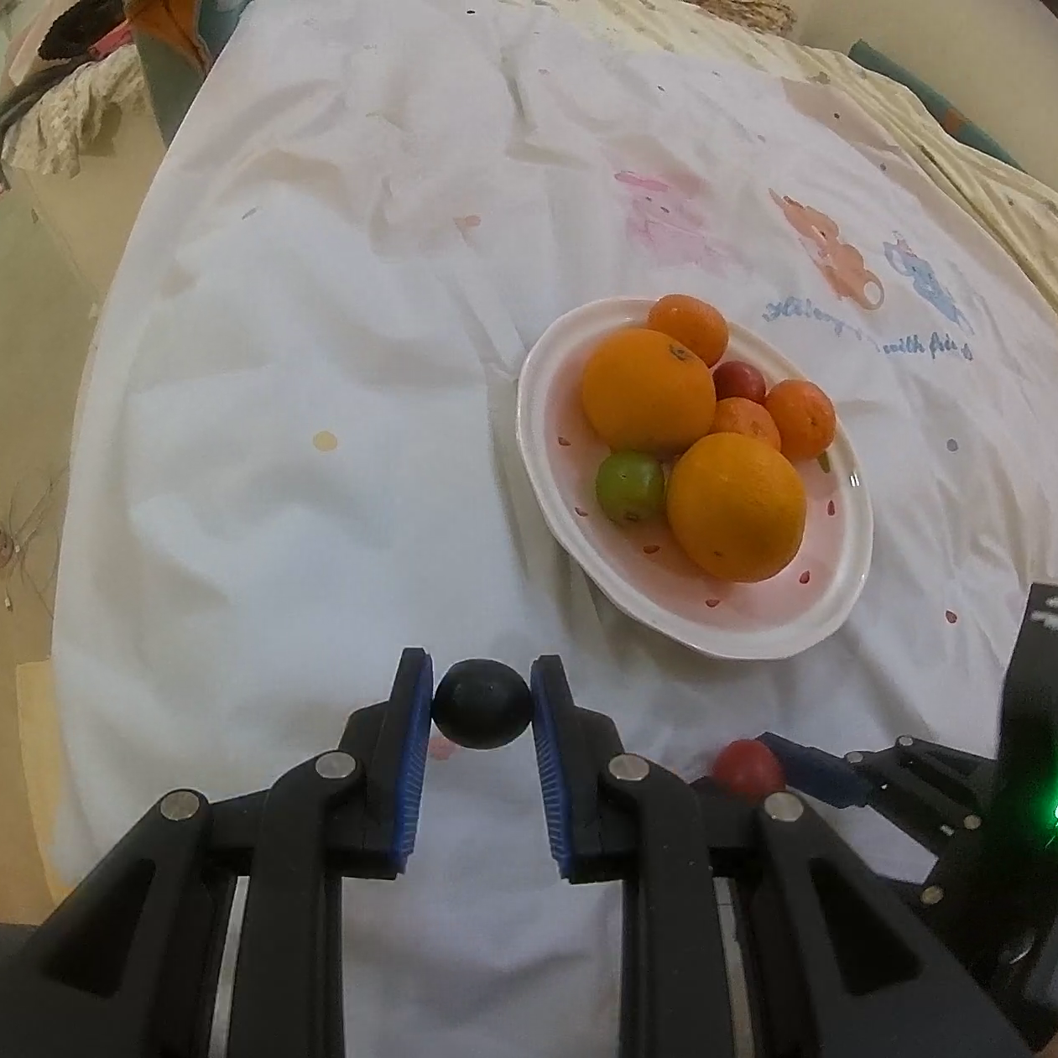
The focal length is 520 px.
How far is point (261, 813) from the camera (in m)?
0.069
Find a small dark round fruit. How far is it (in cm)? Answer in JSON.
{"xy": [481, 702], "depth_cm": 11.1}
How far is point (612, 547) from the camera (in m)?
0.212
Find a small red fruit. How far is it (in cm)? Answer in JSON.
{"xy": [741, 382], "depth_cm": 23.7}
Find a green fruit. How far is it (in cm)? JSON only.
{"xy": [630, 487], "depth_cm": 20.9}
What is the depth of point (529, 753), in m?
0.176
